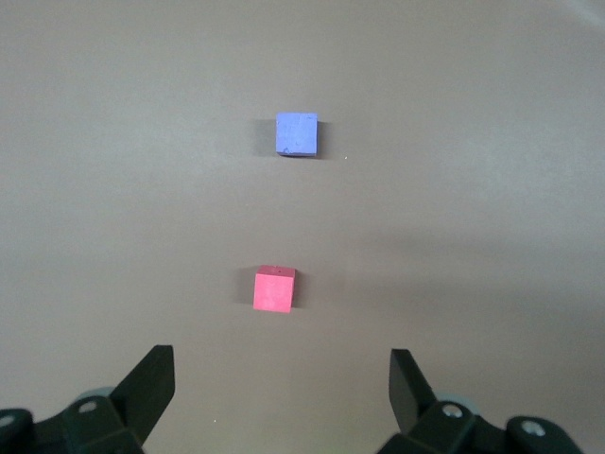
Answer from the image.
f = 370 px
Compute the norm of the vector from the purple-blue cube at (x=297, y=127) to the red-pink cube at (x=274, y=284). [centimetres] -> They're about 24.4 centimetres apart.
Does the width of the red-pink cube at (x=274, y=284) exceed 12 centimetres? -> No
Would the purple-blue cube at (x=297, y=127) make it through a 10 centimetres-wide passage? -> Yes
